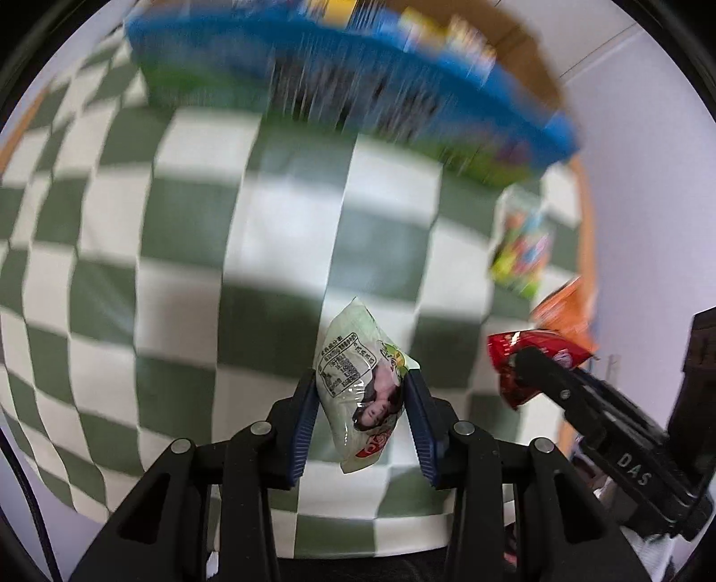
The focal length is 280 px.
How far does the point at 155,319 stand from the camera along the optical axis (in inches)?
7.37

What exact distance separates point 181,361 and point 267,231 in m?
0.133

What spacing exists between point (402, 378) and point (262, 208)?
0.541 ft

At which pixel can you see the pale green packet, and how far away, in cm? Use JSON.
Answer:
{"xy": [354, 372], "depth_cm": 10.5}

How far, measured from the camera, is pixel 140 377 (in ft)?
0.609

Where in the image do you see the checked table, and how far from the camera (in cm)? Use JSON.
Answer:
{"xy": [179, 278], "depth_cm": 18.8}

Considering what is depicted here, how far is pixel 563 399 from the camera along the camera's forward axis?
0.095 metres

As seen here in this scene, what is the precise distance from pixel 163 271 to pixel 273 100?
0.163 m

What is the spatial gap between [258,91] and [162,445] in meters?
0.324

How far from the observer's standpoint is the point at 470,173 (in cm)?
22.8

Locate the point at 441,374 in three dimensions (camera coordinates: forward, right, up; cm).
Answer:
(24.9, 7.7, -6.5)

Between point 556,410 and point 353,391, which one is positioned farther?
point 556,410

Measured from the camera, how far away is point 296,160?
0.196 metres

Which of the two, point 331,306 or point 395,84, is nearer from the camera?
point 395,84

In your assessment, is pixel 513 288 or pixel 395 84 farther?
pixel 513 288

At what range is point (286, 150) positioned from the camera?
0.193m

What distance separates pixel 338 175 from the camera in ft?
0.674

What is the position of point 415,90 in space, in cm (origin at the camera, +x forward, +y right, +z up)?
(13.8, 3.6, 14.1)

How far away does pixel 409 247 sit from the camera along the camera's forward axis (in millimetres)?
229
